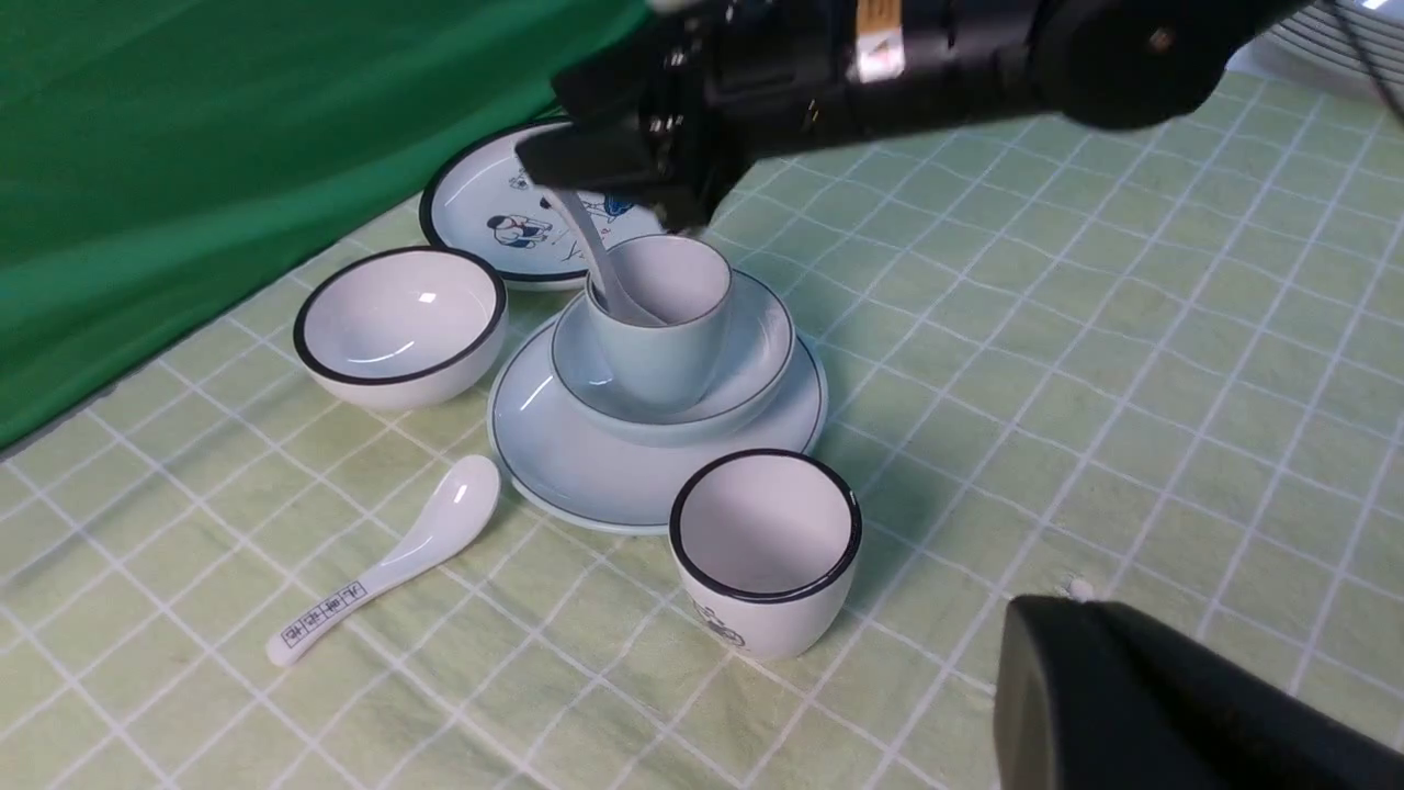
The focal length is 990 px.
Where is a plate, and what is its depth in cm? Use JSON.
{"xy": [601, 481], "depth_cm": 50.3}
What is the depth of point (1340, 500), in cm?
47.7
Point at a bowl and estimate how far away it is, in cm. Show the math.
Pixel: (402, 319)
Opposite edges: (294, 328), (506, 328)
Size in pixels = 506 - 294 = 212 px
Physical size ≈ 11.5 cm
Depth = focal length * physical size / size in pixels = 990 * 11.5 / 212 = 53.7 cm
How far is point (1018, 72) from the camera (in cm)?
32.5
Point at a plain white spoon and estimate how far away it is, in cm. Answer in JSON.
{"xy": [461, 506], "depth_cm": 48.8}
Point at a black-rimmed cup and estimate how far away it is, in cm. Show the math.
Pixel: (768, 519)
Opposite edges: (739, 650), (782, 450)
Size in pixels = sqrt((782 - 739)^2 + (650 - 450)^2) = 205 px
Physical size ≈ 8.5 cm
Depth = focal length * physical size / size in pixels = 990 * 8.5 / 205 = 41.0 cm
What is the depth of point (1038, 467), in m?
0.503
